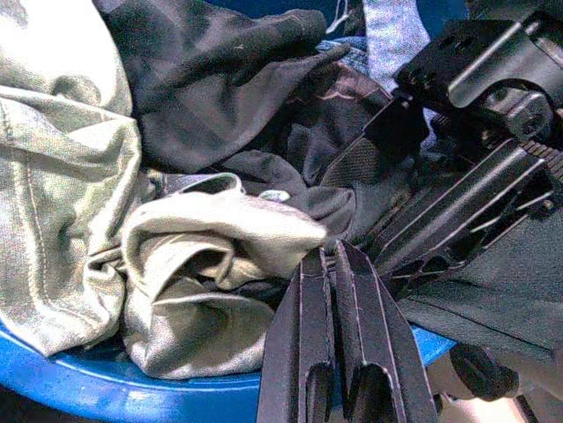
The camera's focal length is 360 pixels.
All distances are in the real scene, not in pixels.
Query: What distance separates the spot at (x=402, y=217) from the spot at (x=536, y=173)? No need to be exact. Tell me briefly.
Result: Around 4 cm, point to point.
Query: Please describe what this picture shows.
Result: The picture shows a blue container filled with pale and dark garments, with black robotic gripper parts extending over them.
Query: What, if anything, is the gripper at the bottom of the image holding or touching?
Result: A pale beige cloth.
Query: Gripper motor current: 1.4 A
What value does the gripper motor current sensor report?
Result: The gripper motor current sensor reports 1.4 A.
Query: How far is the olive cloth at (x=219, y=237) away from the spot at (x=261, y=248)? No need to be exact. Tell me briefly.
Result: 1 cm
